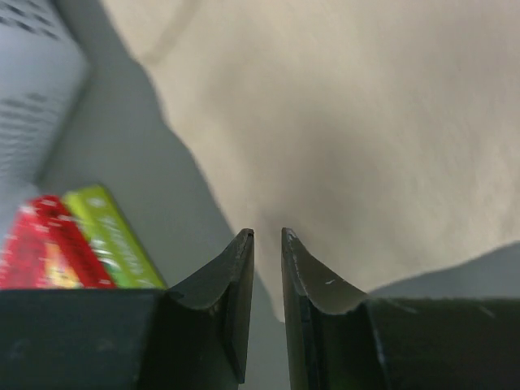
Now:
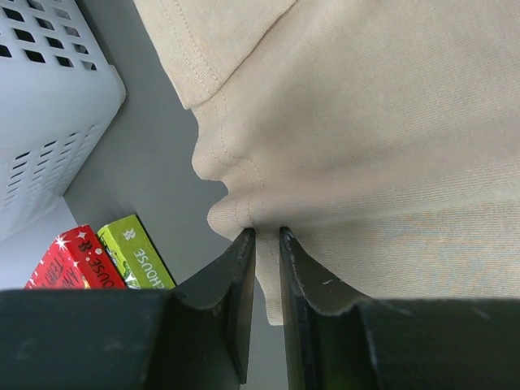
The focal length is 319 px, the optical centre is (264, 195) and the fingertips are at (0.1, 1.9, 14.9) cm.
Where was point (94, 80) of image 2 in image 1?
[57, 48]
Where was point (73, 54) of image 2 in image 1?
[35, 23]
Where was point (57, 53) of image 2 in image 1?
[18, 18]
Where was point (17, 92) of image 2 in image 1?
out of view
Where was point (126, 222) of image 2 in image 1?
[92, 190]
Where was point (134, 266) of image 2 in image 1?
[102, 233]
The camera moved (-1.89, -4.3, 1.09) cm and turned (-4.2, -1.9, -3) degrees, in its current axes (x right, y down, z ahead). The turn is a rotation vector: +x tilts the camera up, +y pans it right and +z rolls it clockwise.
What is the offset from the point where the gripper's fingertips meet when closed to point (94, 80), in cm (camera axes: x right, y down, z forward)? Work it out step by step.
Match in image 1: (57, 48)
Lens distortion: small
With the camera's turn undone = (57, 48) rotated by (4.2, 1.9, 3) degrees = (73, 11)
Disparity in y = 11 − 80 = -69 px
Pixels from centre = 11 − 195 = -184 px
Depth = (focal length × move down − pixels from centre × move ahead) / disparity = (319 × (-4.3) − (-184) × 1.09) / (-69) = (-1371.7 − (-200.56)) / (-69) = -1171.14 / (-69) = 17.0 cm
Right of the camera ≈ -9.2 cm
Down from the camera ≈ -6.2 cm
Offset = (right, down, depth) − fingertips = (-9.2, -6.2, 17.0) − (0.1, 1.9, 14.9) = (-9.3, -8.1, 2.1) cm
Between the fingers? no
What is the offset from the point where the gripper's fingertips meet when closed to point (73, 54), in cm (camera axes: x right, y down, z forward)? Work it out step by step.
Match in image 1: (35, 23)
Lens distortion: small
With the camera's turn undone = (35, 23) rotated by (4.2, 1.9, 3) degrees = (51, -16)
Disparity in y = -16 − 54 = -70 px
Pixels from centre = -16 − 195 = -211 px
Depth = (focal length × move down − pixels from centre × move ahead) / disparity = (319 × (-4.3) − (-211) × 1.09) / (-70) = (-1371.7 − (-229.99)) / (-70) = -1141.71 / (-70) = 16.3 cm
Right of the camera ≈ -9.9 cm
Down from the camera ≈ -7.3 cm
Offset = (right, down, depth) − fingertips = (-9.9, -7.3, 16.3) − (0.1, 1.9, 14.9) = (-10.0, -9.2, 1.4) cm
Between the fingers? no
